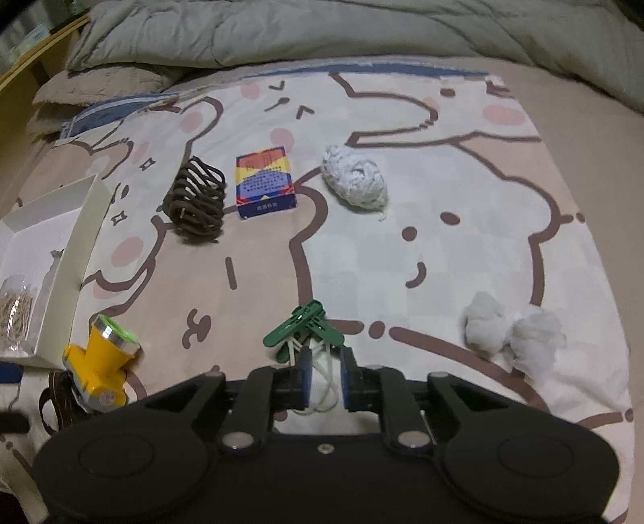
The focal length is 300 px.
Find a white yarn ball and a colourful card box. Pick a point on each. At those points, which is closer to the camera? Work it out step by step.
White yarn ball: pixel (354, 177), depth ≈ 25.8 cm
Colourful card box: pixel (265, 181), depth ≈ 29.3 cm
Depths: 25.8 < 29.3
Closer: white yarn ball
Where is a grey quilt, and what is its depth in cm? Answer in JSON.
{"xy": [322, 32], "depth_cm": 44.5}
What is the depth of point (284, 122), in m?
0.35
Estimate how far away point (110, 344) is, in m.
0.19
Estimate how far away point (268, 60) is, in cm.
50.4
